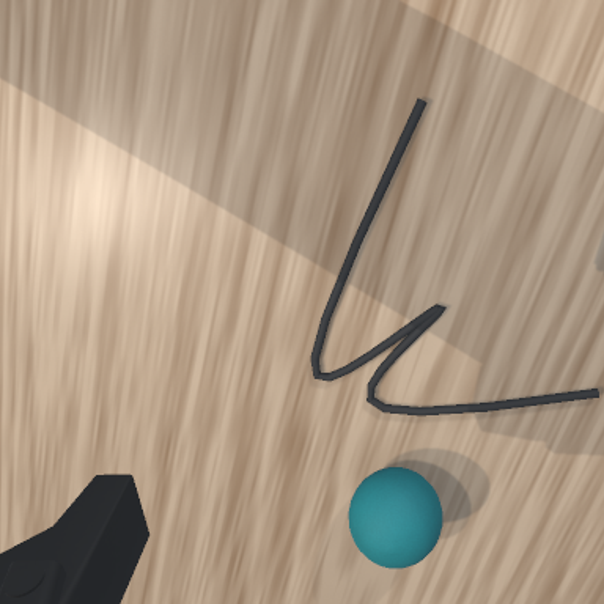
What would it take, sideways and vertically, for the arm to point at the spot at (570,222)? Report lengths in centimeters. 7 to the right, 0 up
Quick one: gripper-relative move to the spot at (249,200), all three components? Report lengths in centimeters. 6 to the left, 1 up, 15 forward
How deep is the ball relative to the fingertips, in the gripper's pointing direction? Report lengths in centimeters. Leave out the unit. 9
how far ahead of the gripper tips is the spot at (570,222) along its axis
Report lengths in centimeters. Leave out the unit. 13
